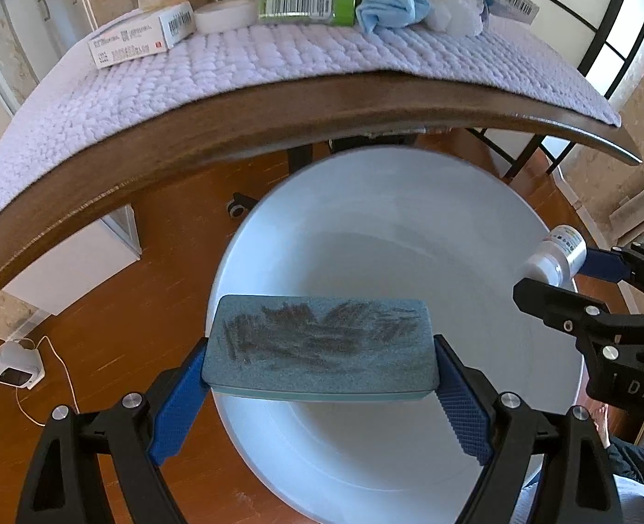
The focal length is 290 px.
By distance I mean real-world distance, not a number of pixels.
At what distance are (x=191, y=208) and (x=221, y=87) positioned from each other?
1146 millimetres

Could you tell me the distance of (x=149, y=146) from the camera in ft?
0.318

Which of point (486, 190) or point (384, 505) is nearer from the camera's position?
point (384, 505)

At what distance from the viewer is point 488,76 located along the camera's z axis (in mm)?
127

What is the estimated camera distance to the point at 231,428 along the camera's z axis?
0.416ft

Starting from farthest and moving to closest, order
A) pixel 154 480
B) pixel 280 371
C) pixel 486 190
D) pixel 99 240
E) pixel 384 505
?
pixel 99 240, pixel 486 190, pixel 384 505, pixel 280 371, pixel 154 480

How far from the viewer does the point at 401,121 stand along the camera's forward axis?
0.115 m

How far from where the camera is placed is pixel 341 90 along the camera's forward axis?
0.112 m

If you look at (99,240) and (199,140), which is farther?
(99,240)

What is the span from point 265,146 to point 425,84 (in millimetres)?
90

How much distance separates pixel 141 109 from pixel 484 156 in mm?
1551

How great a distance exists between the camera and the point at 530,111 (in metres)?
0.124

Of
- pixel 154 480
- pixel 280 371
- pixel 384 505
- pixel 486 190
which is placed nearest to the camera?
pixel 154 480

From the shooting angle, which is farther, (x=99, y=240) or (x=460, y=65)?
(x=99, y=240)

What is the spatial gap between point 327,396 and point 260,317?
4.0 centimetres

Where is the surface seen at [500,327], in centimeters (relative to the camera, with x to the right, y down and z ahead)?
(15.0, 5.4, 20.1)

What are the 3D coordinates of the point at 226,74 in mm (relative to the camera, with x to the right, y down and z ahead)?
(-46, -91, 111)

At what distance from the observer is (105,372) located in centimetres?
82.5

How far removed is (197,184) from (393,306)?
1278mm

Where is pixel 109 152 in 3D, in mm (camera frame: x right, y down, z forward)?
(-97, -51, 96)

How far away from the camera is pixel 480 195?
214mm

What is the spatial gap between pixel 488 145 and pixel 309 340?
1592 mm

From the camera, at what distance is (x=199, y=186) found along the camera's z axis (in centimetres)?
117.1
